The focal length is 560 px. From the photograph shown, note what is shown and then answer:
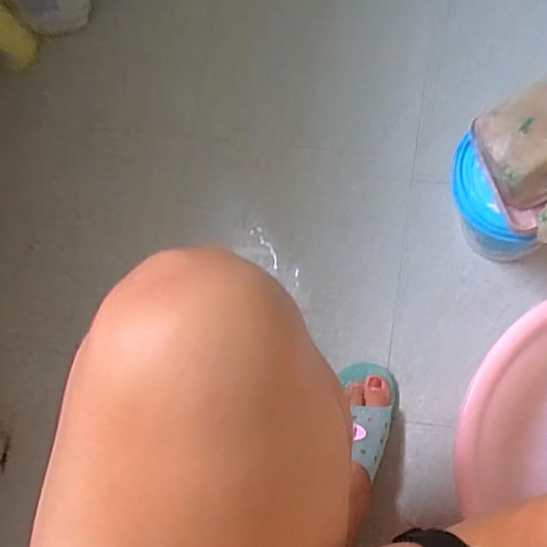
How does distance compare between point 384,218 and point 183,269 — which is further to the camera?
point 384,218

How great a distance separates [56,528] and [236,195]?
0.535 m

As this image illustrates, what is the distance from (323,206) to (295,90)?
145mm

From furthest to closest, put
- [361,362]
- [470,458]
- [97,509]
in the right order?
[361,362] > [470,458] > [97,509]

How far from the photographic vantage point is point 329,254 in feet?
2.299

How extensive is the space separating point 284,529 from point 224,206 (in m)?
0.542

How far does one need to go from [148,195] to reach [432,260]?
368 millimetres

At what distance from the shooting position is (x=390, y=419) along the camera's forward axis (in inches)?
23.67

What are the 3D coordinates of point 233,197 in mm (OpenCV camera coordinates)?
(-43, -87, 745)

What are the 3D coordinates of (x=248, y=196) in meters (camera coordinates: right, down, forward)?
(-0.023, -0.088, 0.739)

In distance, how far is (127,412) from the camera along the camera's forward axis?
0.223 m

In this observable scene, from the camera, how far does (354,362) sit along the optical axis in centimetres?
65.0

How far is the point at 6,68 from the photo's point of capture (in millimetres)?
864

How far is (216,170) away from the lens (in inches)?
29.72

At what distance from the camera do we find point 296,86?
743 mm

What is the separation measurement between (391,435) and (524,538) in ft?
1.104

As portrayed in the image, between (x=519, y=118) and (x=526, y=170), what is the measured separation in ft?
0.155

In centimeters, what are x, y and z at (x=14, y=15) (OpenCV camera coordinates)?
(-30.8, -30.5, 84.4)

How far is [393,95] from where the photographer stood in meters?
0.721

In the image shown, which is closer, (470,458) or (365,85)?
(470,458)

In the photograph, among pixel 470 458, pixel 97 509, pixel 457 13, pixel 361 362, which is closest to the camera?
pixel 97 509

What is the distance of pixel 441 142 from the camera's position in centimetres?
69.1

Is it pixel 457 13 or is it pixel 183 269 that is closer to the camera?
pixel 183 269
